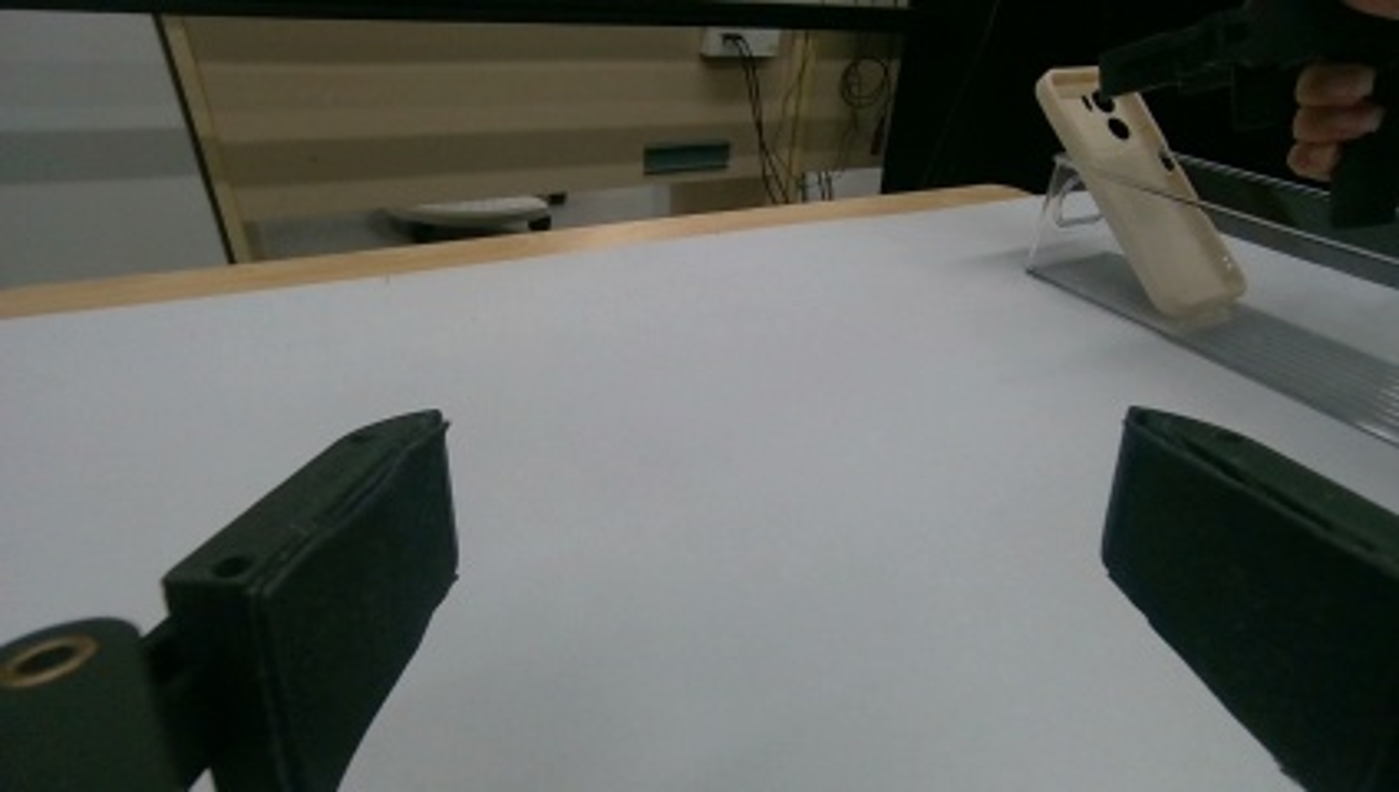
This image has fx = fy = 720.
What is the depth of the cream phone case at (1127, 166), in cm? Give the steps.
Actual size ≈ 16.8 cm
Opposite edges: (1072, 70), (1208, 307)
Apparent size = √((1208 − 1072)² + (307 − 70)²) = 273 px
Distance = focal length × actual size / apparent size = 720 × 16.8 / 273 = 44.3 cm
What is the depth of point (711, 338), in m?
0.356
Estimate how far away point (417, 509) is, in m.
0.084
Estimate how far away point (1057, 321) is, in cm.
39.8
